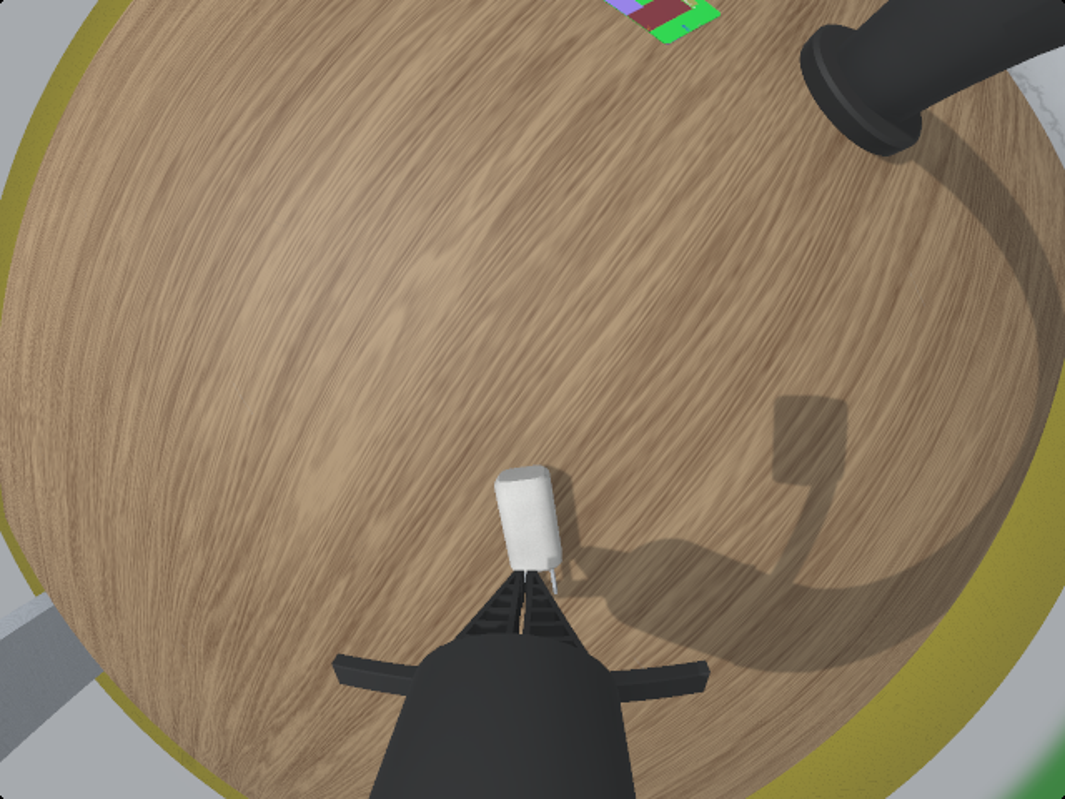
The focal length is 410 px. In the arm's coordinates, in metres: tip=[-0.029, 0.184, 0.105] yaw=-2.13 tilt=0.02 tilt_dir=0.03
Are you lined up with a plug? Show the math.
Plug: pixel (530, 520)
Spot straight below the gripper: (528, 553)
Gap right in the image ≈ 0.001 m
Gap up in the image ≈ 0.016 m
Image right, in the arm's axes = (cos(yaw), sin(yaw)) = (cos(-2.13), sin(-2.13)) = (-0.531, -0.848)
Image up, in the arm's axes = (-sin(yaw), cos(yaw)) = (0.848, -0.531)
Move = gap right × image right + gap up × image up = 0.001 × (-0.531, -0.848) + 0.016 × (0.848, -0.531) = (0.013, -0.009) m
Goal = tip + move = (-0.029, 0.184) + (0.013, -0.009) = (-0.016, 0.175) m
Length of the move = √(0.013² + (-0.009)²) = 0.016 m
Lined up (within 0.02 m)? 0.016 < 0.02, so yes
